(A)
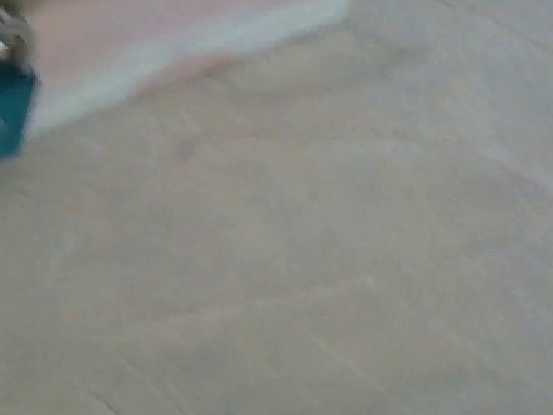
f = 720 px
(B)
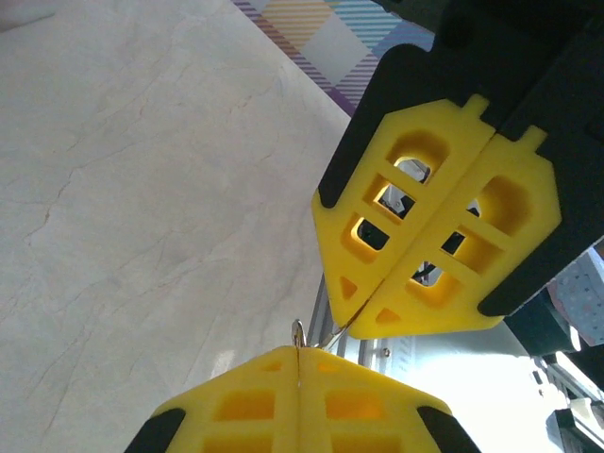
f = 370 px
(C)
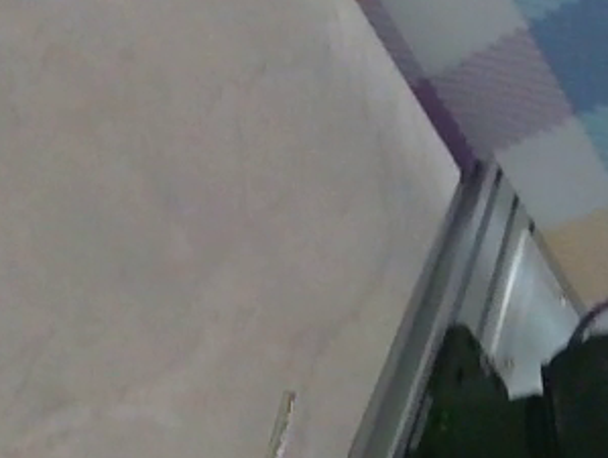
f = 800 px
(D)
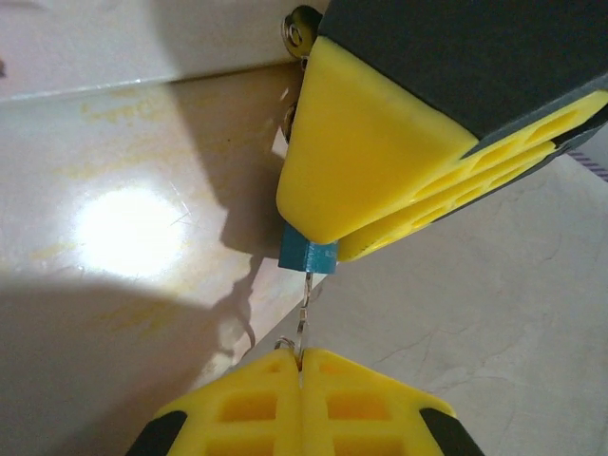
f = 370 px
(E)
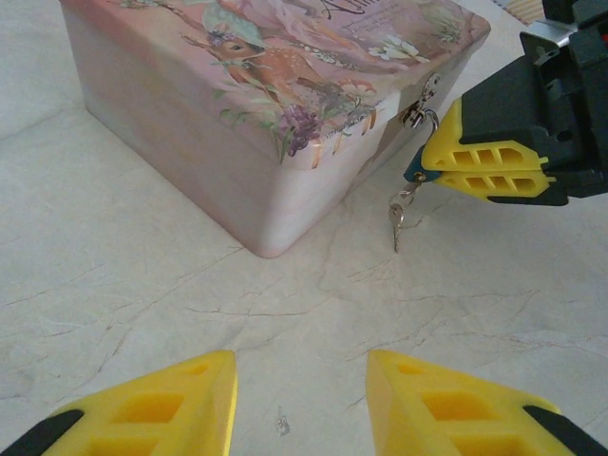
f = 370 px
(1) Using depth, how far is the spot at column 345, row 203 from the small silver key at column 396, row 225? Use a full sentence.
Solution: Taking depth into account, the spot at column 345, row 203 and the small silver key at column 396, row 225 are 3.6 cm apart.
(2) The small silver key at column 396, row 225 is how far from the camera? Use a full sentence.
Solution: Measured from the camera, the small silver key at column 396, row 225 is 24.4 cm away.
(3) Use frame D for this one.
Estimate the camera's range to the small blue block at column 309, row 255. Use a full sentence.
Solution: The camera is separated from the small blue block at column 309, row 255 by 8.8 cm.
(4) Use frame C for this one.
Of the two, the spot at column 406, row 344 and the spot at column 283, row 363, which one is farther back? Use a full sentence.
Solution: For the spot at column 406, row 344 versus the spot at column 283, row 363, the deeper object is the spot at column 406, row 344.
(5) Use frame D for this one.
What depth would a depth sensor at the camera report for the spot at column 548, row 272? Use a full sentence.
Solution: Looking through the camera, the spot at column 548, row 272 is about 33.9 cm away.
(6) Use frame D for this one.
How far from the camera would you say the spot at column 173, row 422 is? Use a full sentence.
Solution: The photo places the spot at column 173, row 422 at a depth of 6.1 cm.
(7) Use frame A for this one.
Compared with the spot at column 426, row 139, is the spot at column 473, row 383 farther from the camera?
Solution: No.
